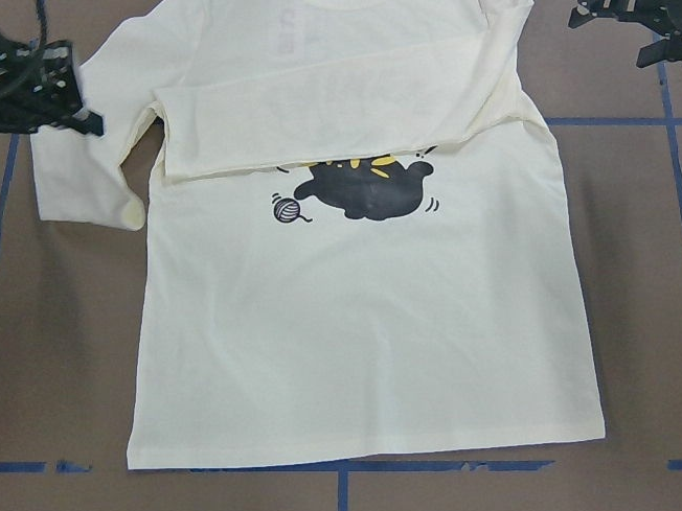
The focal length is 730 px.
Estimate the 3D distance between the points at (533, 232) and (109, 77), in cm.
55.4
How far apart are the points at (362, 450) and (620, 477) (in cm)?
26.9
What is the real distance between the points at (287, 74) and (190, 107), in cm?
12.6
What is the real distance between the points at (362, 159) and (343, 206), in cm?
6.5
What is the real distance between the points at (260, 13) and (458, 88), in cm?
27.5
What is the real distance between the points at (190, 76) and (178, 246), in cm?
21.7
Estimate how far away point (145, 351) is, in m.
0.79
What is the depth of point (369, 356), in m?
0.79
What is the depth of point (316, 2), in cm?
95.2
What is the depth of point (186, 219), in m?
0.85
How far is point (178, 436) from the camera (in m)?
0.76
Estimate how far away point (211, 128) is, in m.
0.89
